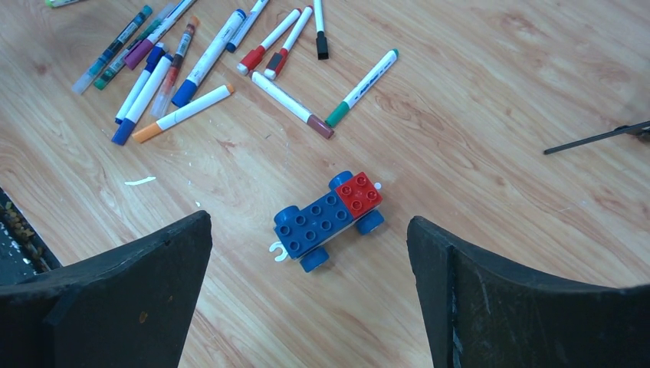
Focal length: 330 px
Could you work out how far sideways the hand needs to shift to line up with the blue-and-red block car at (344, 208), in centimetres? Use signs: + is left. -2.6
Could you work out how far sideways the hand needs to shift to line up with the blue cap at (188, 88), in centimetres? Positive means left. +14.6
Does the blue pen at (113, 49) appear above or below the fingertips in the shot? above
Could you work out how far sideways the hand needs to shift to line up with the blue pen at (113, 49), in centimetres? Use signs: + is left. +25.0
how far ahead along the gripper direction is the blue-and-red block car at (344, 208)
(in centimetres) 8.5
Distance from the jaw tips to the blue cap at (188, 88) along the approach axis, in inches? 9.3
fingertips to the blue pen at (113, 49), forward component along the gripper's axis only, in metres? 0.298
